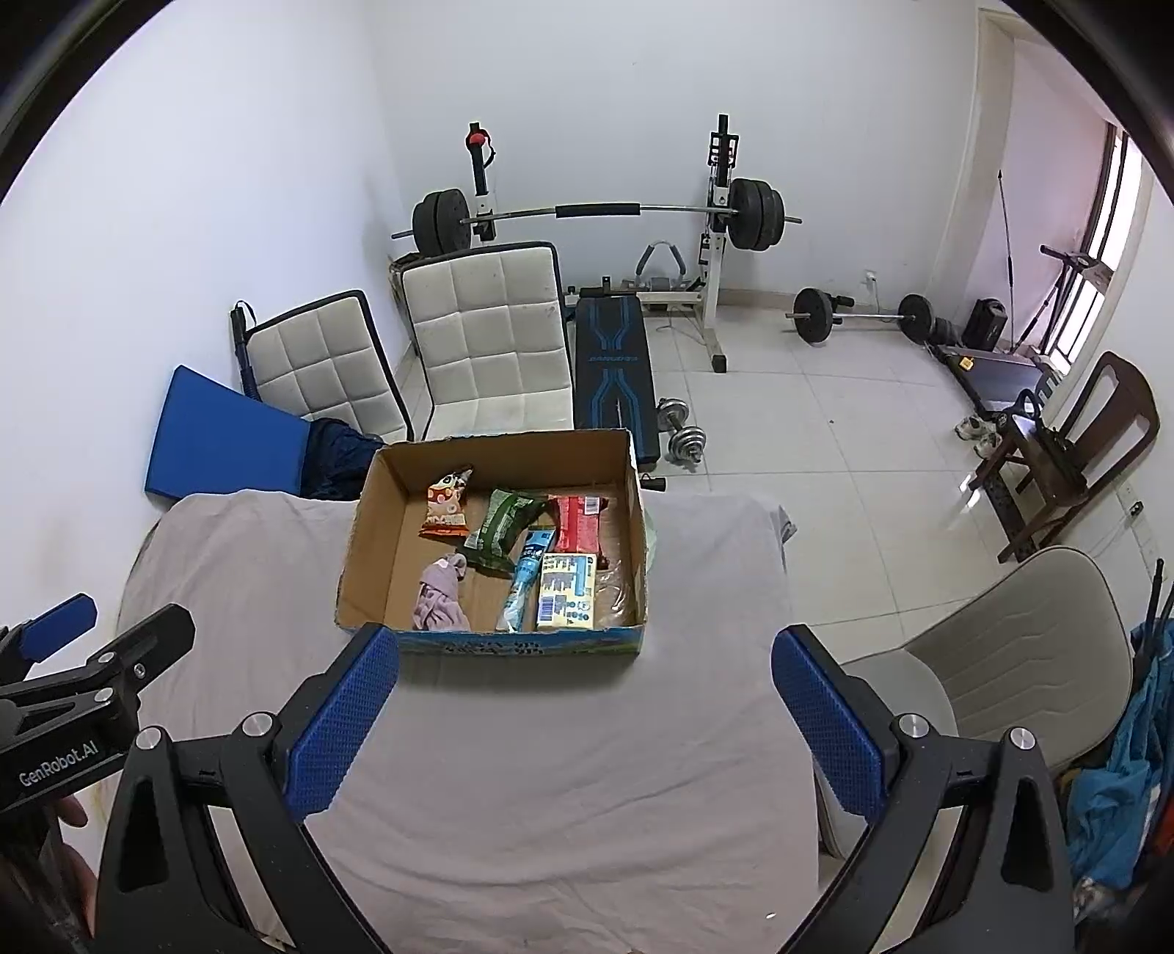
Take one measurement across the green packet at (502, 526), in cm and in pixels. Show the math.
Real span ≈ 10.3 cm
Edges: (482, 568), (519, 493)
Span in pixels = √((519 − 482)² + (568 − 493)²) = 84 px
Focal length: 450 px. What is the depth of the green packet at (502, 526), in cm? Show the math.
Depth = focal length × real span / span in pixels = 450 × 10.3 / 84 = 55.2 cm
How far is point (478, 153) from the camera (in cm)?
130.2
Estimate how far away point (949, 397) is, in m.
1.715
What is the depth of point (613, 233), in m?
1.799
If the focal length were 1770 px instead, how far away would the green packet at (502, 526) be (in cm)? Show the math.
Depth = focal length × real span / span in pixels = 1770 × 10.3 / 84 = 217.0 cm
